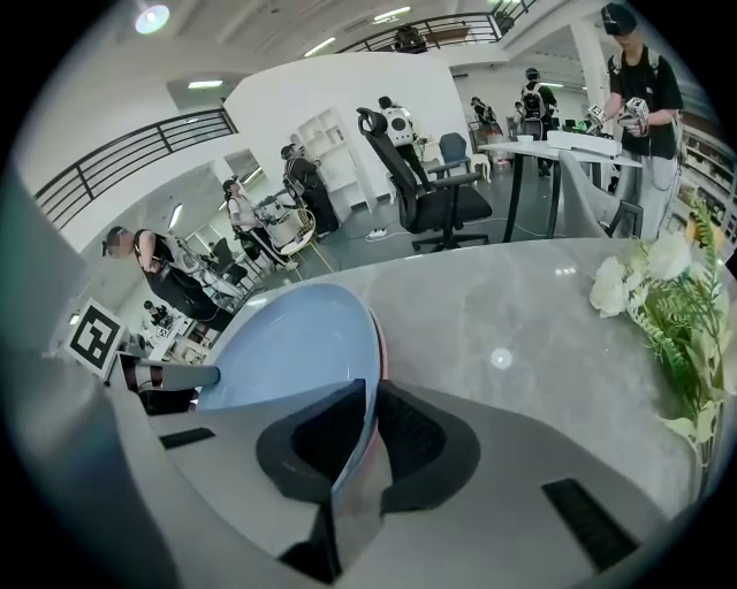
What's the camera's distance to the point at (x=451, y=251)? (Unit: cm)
22.6 cm
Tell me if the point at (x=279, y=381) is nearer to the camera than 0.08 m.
No
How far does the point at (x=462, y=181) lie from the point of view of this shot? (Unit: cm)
68.3 cm
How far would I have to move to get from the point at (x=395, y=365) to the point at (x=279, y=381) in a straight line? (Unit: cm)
12.0 cm
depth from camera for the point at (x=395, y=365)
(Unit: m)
0.153 m
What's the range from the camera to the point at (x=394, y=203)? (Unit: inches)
105.8 in
